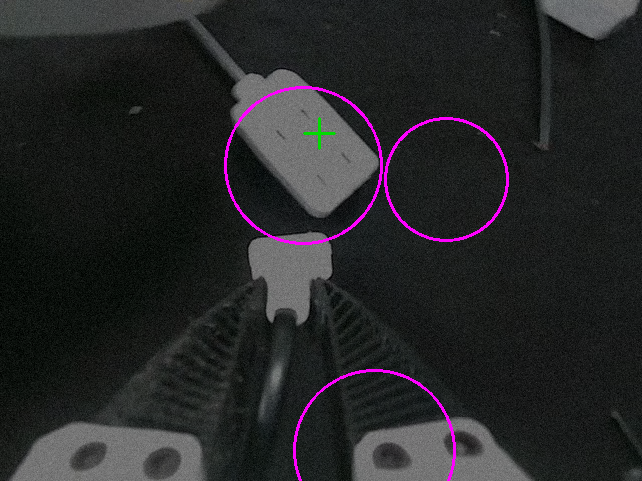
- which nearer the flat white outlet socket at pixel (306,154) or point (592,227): The flat white outlet socket at pixel (306,154).
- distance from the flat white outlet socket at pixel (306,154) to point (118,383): 10.7 centimetres.
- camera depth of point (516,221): 19.1 centimetres.
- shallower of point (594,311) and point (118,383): Point (118,383).
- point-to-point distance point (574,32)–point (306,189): 14.3 centimetres.
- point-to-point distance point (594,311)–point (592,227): 3.5 centimetres.
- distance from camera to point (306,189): 16.0 centimetres.
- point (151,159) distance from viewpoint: 17.2 centimetres.
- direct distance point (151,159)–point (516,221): 14.9 centimetres.
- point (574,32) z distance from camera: 20.0 centimetres.
